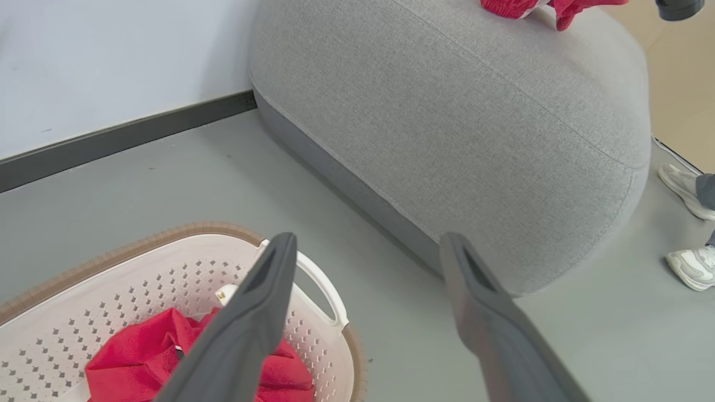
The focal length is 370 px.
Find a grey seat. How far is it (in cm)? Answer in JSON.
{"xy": [463, 114], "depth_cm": 40.7}
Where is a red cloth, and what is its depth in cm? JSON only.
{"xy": [130, 368], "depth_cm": 33.2}
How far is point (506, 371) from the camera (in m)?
0.066
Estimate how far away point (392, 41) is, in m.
0.422
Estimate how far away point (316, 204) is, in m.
0.612
